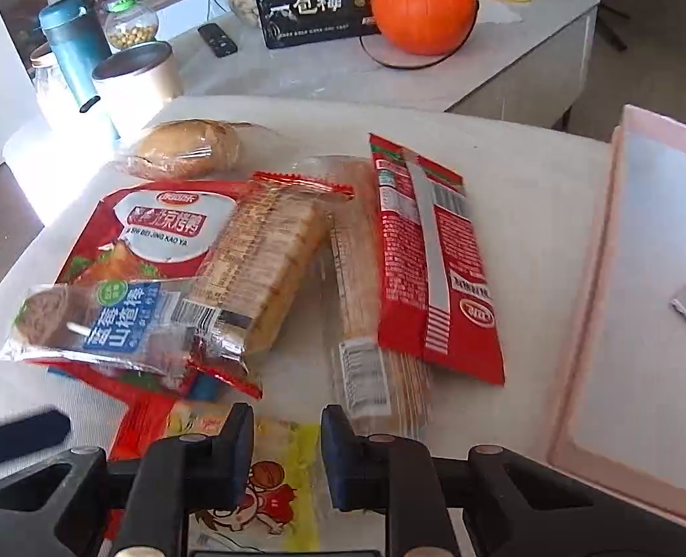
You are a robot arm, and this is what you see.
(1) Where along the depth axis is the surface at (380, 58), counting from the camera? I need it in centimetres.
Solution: That's 64.7 cm.
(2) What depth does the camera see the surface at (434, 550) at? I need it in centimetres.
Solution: Close to 5.8 cm.
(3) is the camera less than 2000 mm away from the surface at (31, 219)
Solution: Yes.
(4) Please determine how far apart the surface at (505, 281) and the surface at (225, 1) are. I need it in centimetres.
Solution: They're about 78.5 cm apart.
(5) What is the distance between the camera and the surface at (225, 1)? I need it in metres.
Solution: I'd estimate 0.766 m.
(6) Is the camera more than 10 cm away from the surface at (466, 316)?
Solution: Yes.
